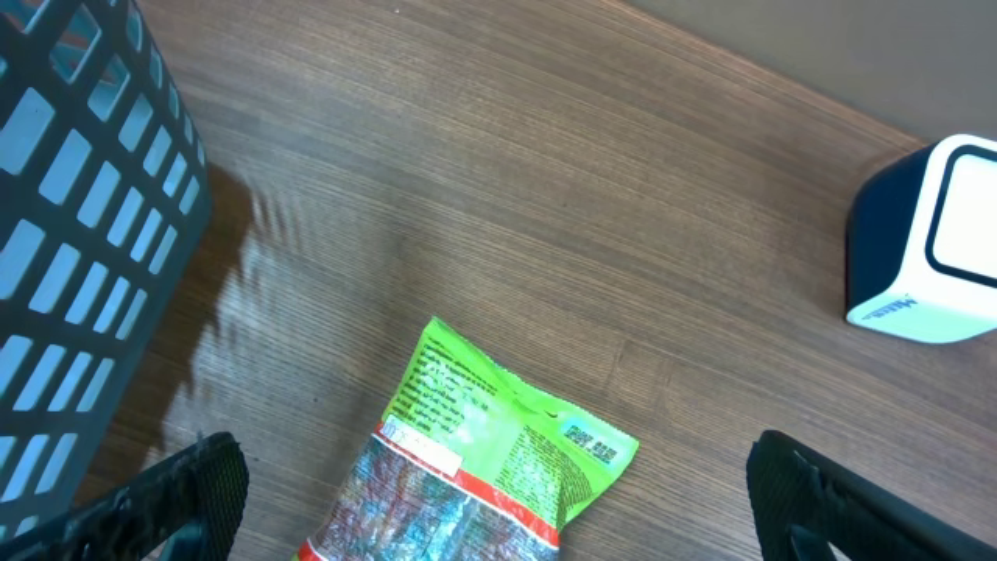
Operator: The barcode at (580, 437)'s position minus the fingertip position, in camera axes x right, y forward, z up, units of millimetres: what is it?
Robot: [47, 194, -55]
